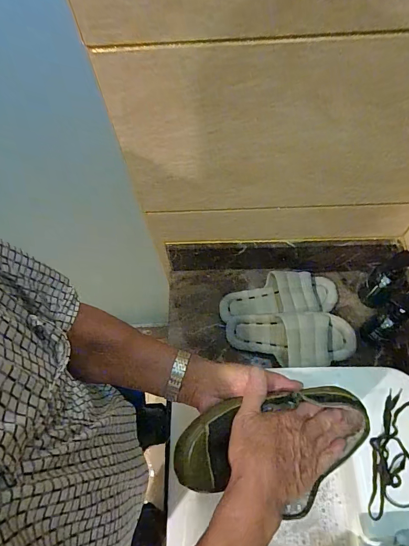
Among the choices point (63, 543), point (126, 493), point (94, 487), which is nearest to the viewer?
point (63, 543)

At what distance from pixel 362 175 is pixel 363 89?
0.176m

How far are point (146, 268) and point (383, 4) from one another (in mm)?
658

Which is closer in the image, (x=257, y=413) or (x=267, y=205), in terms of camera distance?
(x=257, y=413)

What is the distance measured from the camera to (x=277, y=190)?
0.661 metres

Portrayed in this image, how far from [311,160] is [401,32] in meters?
0.194

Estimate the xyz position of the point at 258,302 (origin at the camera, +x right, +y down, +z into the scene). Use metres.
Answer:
(0.130, 0.072, 0.828)

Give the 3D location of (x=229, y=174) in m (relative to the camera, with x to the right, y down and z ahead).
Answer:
(0.044, -0.171, 0.617)

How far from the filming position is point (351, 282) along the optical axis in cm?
83.9

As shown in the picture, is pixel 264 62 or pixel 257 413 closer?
pixel 257 413

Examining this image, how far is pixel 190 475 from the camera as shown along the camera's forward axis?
15.49 inches

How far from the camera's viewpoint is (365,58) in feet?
1.518

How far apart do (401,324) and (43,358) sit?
655 millimetres

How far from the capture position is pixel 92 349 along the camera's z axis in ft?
1.498

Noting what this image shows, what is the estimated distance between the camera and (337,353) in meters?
0.730

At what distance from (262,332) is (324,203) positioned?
29.7 cm

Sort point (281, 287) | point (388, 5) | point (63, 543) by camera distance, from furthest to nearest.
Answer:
point (281, 287) > point (388, 5) > point (63, 543)

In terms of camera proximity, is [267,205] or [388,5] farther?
[267,205]

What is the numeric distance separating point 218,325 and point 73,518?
53.9cm

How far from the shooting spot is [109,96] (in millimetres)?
504

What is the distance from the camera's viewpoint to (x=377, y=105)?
1.653ft

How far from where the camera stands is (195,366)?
0.457 metres

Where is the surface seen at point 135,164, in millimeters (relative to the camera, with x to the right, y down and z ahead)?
(-120, -187, 621)
